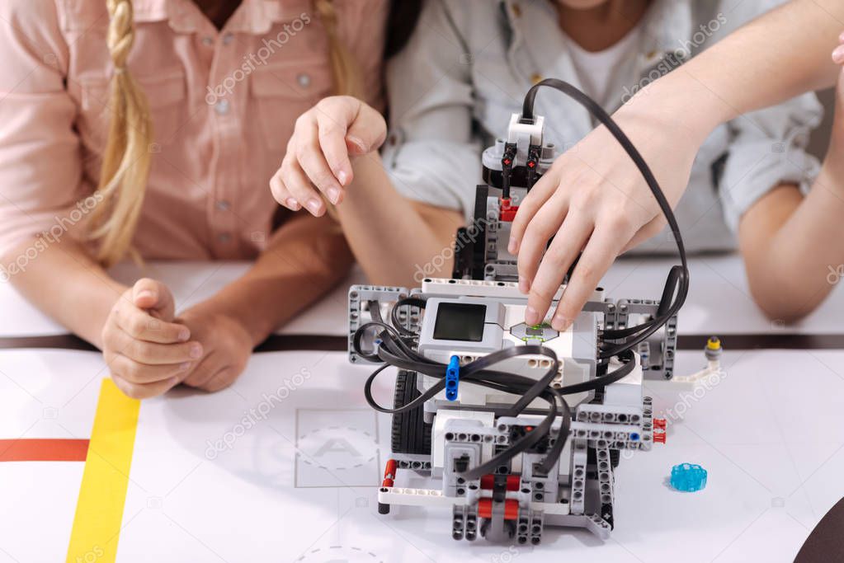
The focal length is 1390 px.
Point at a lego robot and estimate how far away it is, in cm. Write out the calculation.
Position in the image: (514, 373)
Edges: (504, 538), (535, 86)
Size in pixels = √((535 − 504)² + (538 − 86)²) = 453 px
Actual size ≈ 28.0 cm
Depth = focal length × actual size / size in pixels = 1390 × 28.0 / 453 = 85.9 cm
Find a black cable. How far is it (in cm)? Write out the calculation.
Position in the image: (658, 194)
Edges: (562, 81), (666, 321)
Size in pixels = √((666 − 562)² + (321 − 81)²) = 262 px
Actual size ≈ 16.5 cm
Depth = focal length × actual size / size in pixels = 1390 × 16.5 / 262 = 87.5 cm
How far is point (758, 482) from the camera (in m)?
0.925
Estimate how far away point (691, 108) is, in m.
0.944
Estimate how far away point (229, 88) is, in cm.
114.1
